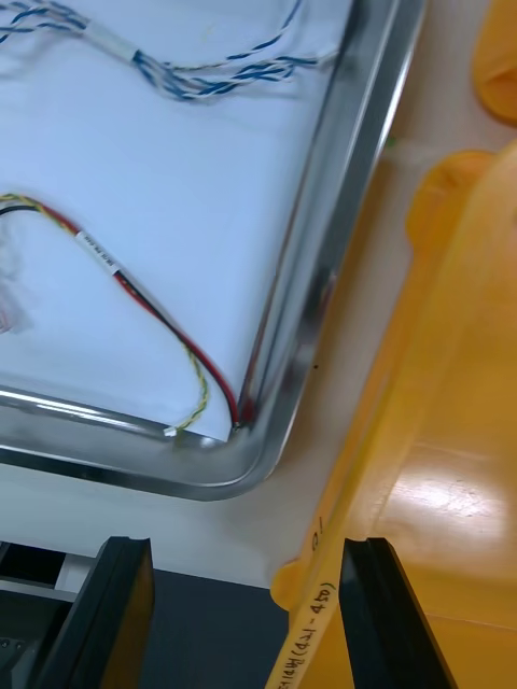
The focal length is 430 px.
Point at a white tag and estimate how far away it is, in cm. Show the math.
Position in the image: (85, 240)
Edges: (78, 233), (116, 271)
Apparent size = sqrt((116 - 78)^2 + (271 - 233)^2) = 54 px
Actual size: about 2.4 cm
Distance from the camera = focal length * actual size / apparent size = 430 * 2.4 / 54 = 19.1 cm
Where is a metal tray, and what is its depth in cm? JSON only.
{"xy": [365, 89], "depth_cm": 14.9}
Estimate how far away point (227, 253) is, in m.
0.198
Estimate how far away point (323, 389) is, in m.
0.230
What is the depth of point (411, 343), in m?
0.146
